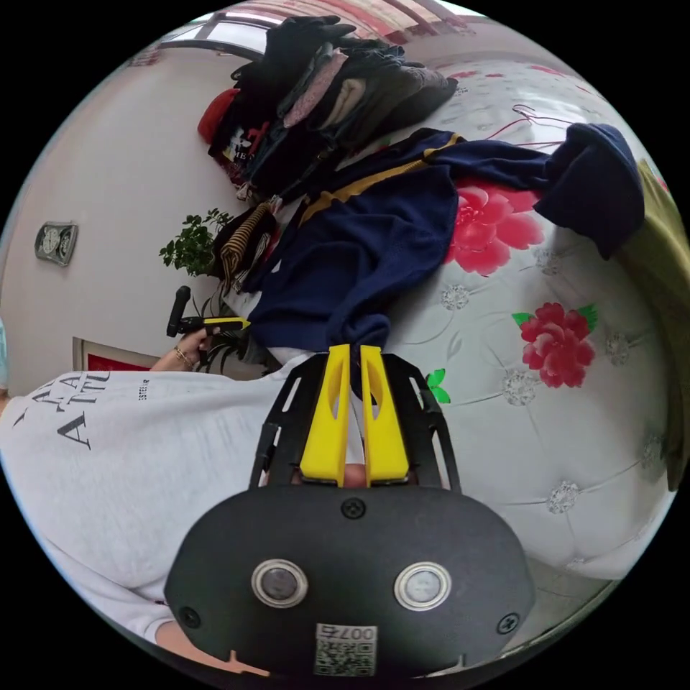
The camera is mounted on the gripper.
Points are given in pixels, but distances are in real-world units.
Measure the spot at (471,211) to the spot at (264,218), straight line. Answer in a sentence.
A straight line from the spot at (471,211) to the spot at (264,218) would be 743 millimetres long.
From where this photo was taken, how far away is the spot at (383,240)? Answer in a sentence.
The spot at (383,240) lies at roughly 272 millimetres from the camera.
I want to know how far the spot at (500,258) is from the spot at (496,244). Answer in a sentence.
The estimated distance from the spot at (496,244) to the spot at (500,258) is 21 millimetres.
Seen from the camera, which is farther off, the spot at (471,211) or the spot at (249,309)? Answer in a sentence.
Of the spot at (471,211) and the spot at (249,309), the one with the larger depth is the spot at (249,309).
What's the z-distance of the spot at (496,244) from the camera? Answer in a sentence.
Along the camera's viewing axis, the spot at (496,244) is 170 millimetres out.
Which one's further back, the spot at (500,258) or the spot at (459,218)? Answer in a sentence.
Depth comparison of the spot at (500,258) and the spot at (459,218): the farther is the spot at (459,218).
